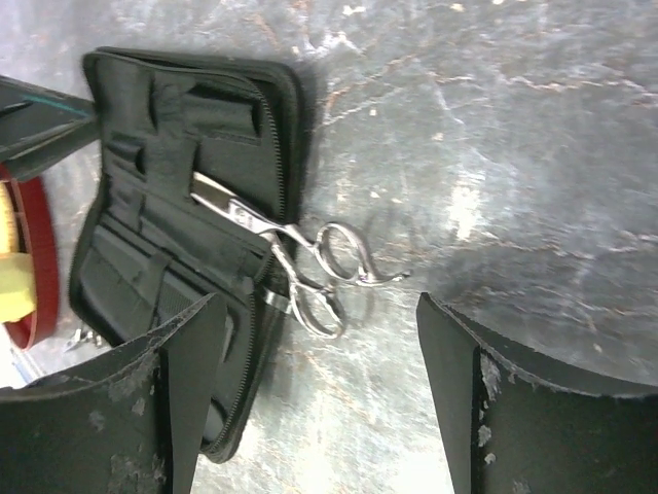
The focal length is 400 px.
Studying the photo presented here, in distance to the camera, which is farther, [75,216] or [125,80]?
[75,216]

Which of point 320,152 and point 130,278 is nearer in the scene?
point 320,152

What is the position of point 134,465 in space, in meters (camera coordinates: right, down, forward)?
(-0.038, 0.043, 0.078)

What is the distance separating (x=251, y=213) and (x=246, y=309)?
0.05 m

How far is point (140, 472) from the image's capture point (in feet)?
0.27

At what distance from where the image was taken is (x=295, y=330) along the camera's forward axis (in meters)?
0.21

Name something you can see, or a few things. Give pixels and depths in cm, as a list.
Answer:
- grey marbled bench (514,154): 12.9 cm
- pocketed scissors (247,217): 20.0 cm
- open black zip case (176,197): 24.6 cm

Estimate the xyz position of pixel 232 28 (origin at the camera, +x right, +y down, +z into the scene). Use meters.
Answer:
(-0.049, -0.114, 0.207)

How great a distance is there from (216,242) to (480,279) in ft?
0.48

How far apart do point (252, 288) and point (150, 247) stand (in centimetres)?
11.6

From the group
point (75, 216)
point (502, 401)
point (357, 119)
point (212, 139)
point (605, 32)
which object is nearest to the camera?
point (502, 401)

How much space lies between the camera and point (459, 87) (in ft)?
0.45

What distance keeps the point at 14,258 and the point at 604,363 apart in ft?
1.79

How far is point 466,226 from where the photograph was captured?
0.468ft

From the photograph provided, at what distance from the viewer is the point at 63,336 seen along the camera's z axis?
1.612 ft

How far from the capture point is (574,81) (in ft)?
0.38

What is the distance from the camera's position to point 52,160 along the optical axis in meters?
0.30

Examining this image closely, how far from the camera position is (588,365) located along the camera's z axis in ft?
0.41
